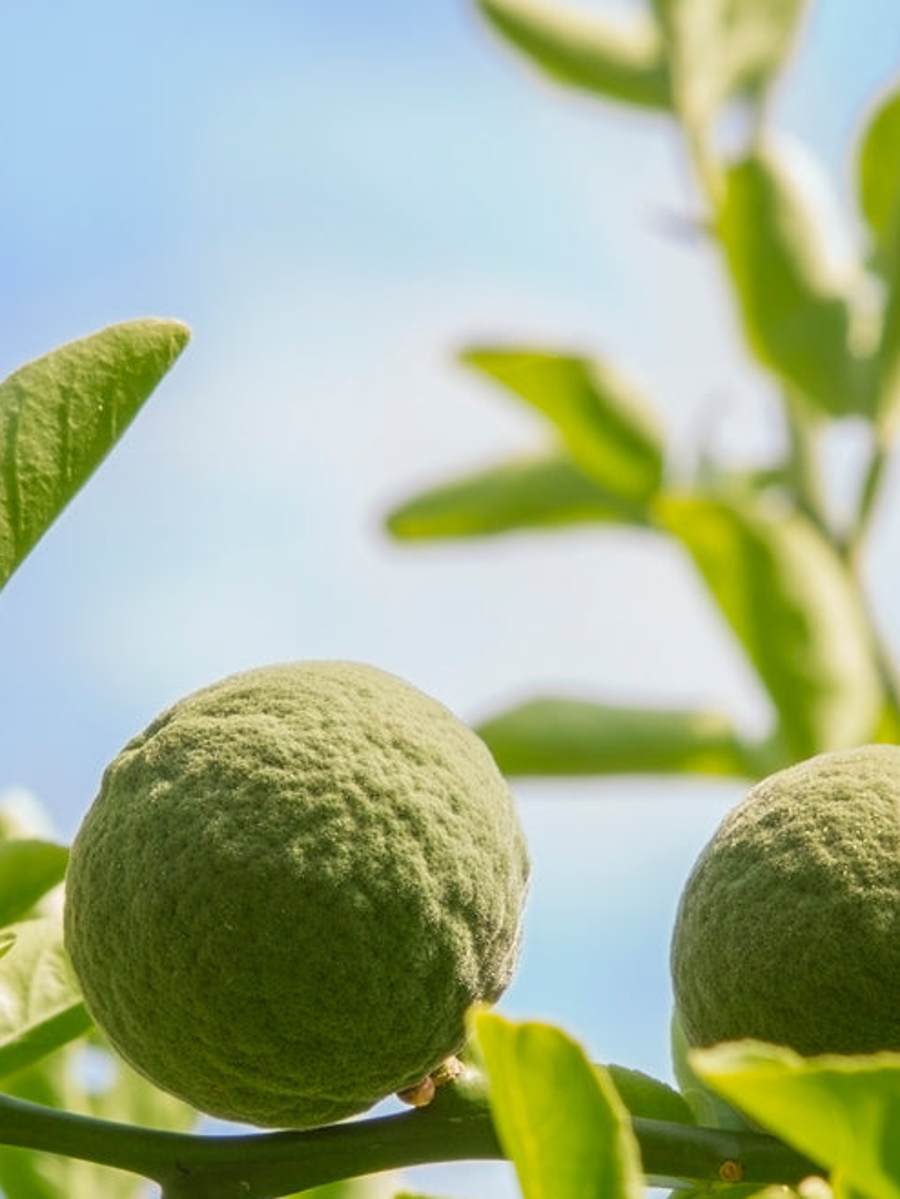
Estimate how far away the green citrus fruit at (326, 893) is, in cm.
77.1
